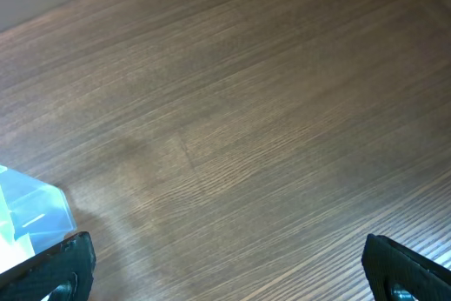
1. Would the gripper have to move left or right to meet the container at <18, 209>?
left
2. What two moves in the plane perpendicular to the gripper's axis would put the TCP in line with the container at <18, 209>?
left by 211 millimetres / down by 99 millimetres
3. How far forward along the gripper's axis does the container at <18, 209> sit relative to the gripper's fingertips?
146 millimetres
